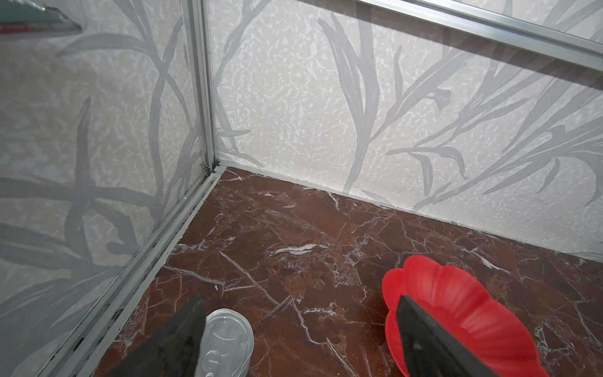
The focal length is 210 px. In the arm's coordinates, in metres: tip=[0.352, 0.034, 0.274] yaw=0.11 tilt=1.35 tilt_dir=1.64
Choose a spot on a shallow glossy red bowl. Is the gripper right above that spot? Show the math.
Shallow glossy red bowl: pixel (447, 291)
Where the gripper would land: below the picture
Gap right in the picture ≈ 0.336 m
Gap up in the picture ≈ 0.150 m
Picture right, in the arm's axes = (cos(yaw), sin(yaw)) = (cos(0.11), sin(0.11)) = (0.994, 0.110)
Picture up, in the arm's axes = (-sin(yaw), cos(yaw)) = (-0.110, 0.994)
Move = gap right × picture right + gap up × picture up = 0.336 × (0.994, 0.110) + 0.150 × (-0.110, 0.994) = (0.317, 0.186) m
Target = tip + move = (0.352, 0.034) + (0.317, 0.186) = (0.669, 0.220) m
Distance to move = √(0.317² + 0.186²) = 0.368 m
Lined up (within 0.02 m)? 0.368 ≥ 0.02, so no
